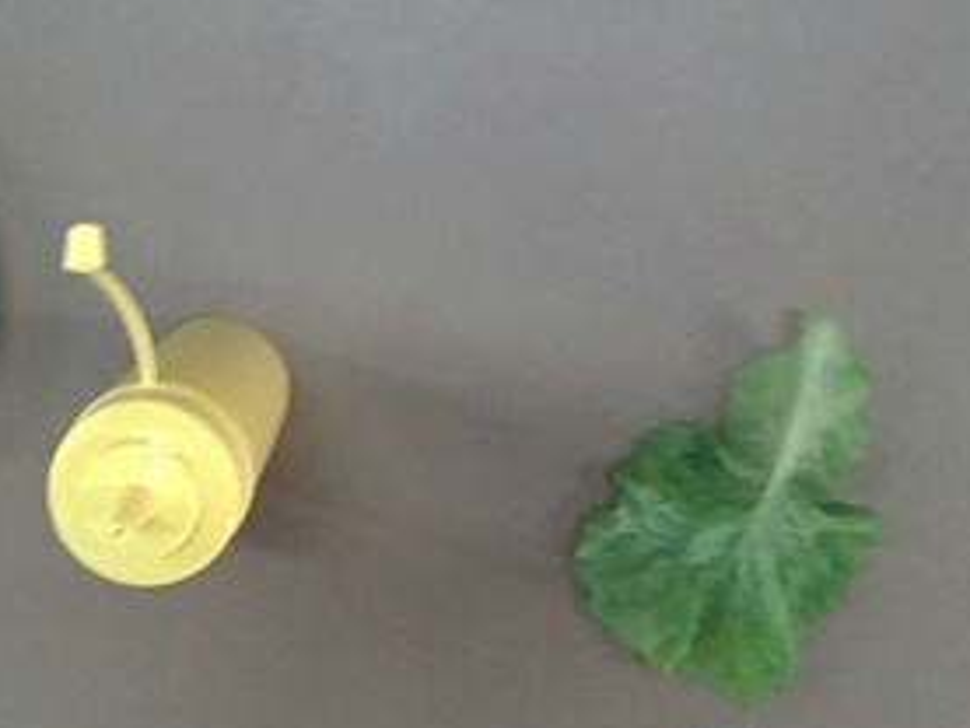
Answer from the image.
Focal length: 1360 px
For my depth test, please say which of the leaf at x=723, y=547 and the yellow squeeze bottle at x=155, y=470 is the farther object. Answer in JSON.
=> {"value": "leaf"}
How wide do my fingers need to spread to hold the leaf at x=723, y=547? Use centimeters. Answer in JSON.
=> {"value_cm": 10.3}
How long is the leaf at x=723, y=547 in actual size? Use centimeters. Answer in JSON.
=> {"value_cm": 16.1}
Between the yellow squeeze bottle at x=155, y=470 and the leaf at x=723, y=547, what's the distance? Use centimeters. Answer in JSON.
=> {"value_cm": 27.0}
